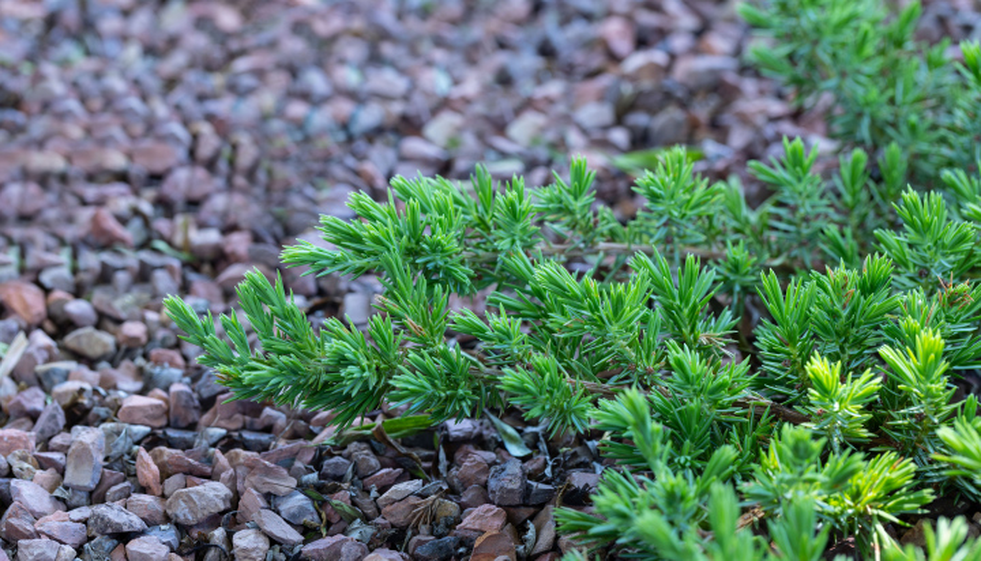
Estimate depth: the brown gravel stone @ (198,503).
428 mm from the camera.

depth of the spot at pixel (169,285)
555 mm, roughly.

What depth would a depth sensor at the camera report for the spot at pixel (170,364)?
Somewhere near 508 mm.

